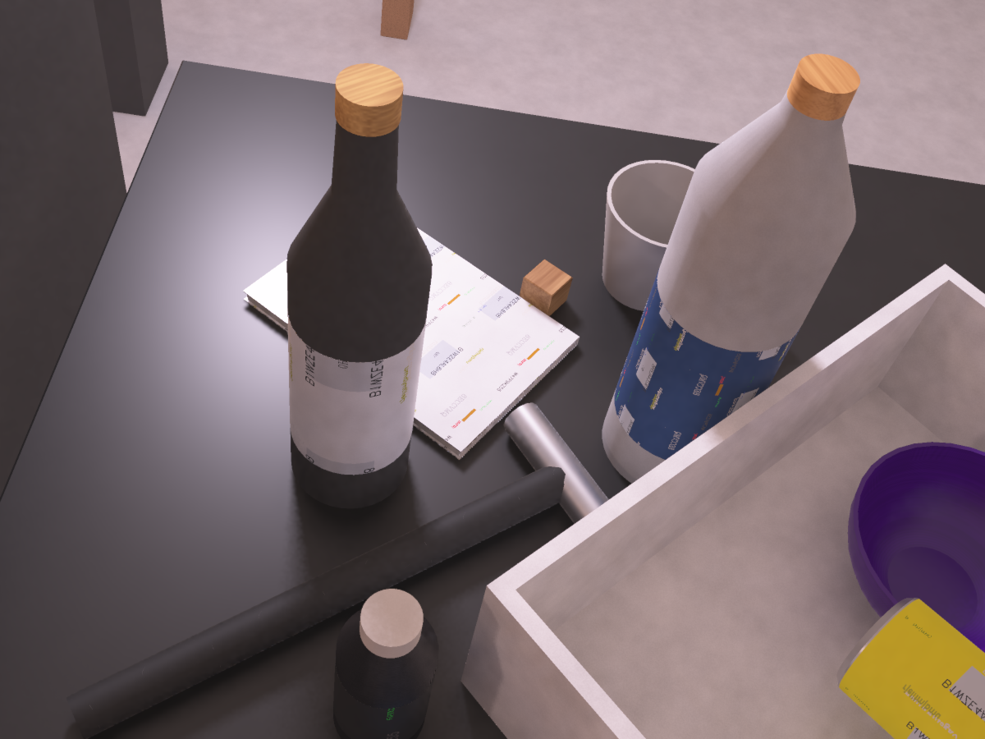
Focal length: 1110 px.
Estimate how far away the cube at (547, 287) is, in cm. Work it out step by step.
True size ≈ 3.6 cm
Opposite edges: (527, 274), (566, 300)
Size in pixels = sqrt((566 - 527)^2 + (300 - 274)^2) = 47 px
Depth = focal length * true size / size in pixels = 1110 * 3.6 / 47 = 85.0 cm
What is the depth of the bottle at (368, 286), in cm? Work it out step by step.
True size ≈ 7.3 cm
Opposite edges: (287, 286), (430, 286)
Size in pixels = 430 - 287 = 143 px
Depth = focal length * true size / size in pixels = 1110 * 7.3 / 143 = 56.7 cm
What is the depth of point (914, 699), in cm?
56.8
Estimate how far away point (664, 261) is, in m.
0.631
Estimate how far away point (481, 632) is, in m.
0.582
